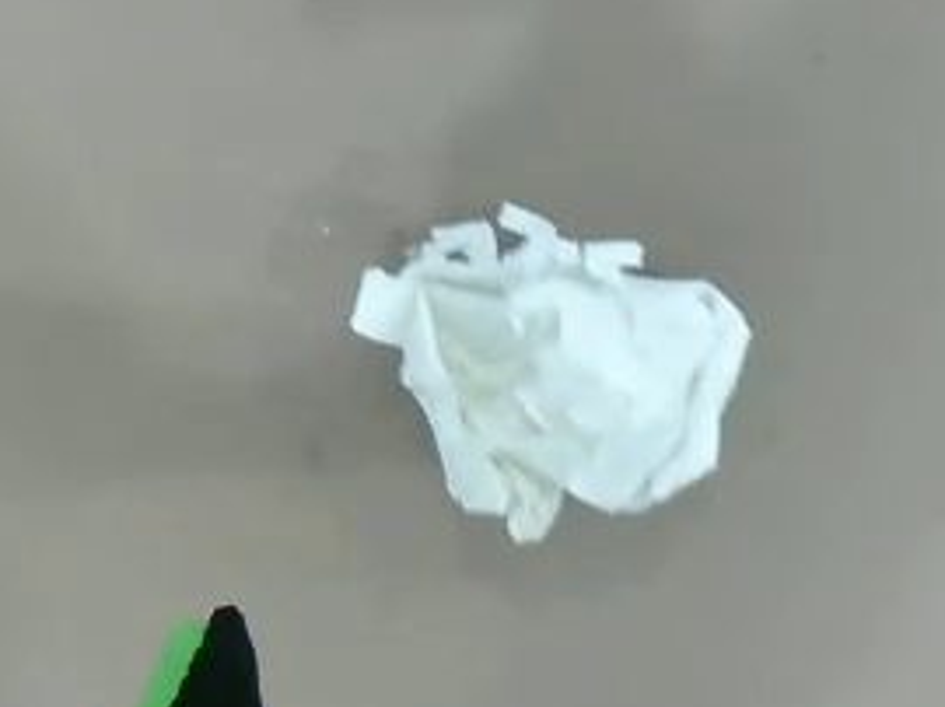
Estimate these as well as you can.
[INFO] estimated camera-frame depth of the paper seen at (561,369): 16.8 centimeters.
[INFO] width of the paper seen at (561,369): 4.2 centimeters.
